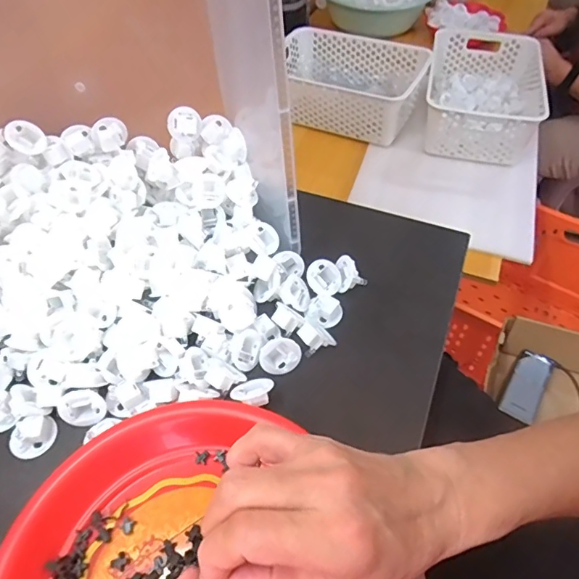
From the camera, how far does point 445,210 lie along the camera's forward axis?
89.5 cm

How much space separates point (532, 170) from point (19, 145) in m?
0.863

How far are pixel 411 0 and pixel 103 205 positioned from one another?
111.3cm

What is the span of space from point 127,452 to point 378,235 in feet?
0.972

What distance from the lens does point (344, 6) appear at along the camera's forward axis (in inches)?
47.91

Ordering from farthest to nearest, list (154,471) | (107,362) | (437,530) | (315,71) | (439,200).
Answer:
(315,71) > (439,200) > (107,362) > (154,471) > (437,530)

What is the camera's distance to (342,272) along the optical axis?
431 millimetres

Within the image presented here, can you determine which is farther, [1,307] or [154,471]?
[1,307]

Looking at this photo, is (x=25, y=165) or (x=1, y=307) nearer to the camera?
(x=1, y=307)

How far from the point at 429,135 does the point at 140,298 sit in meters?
0.707

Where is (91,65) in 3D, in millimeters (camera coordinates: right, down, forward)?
(-182, -206, 441)

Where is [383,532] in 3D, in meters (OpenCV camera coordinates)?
(0.041, 0.107, 0.211)

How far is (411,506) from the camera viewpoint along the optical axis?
0.232m

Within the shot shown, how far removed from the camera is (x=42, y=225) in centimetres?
41.4

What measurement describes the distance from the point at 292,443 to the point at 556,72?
3.964 feet

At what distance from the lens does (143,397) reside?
1.217 ft

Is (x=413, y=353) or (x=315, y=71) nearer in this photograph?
(x=413, y=353)

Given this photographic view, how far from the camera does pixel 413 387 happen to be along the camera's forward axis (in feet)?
1.243

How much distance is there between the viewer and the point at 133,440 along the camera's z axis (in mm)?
345

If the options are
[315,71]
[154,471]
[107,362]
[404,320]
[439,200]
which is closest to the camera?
[154,471]

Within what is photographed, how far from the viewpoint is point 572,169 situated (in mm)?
1210

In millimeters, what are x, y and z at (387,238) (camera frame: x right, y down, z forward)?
(97, -51, 476)

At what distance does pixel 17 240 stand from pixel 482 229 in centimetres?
75.4
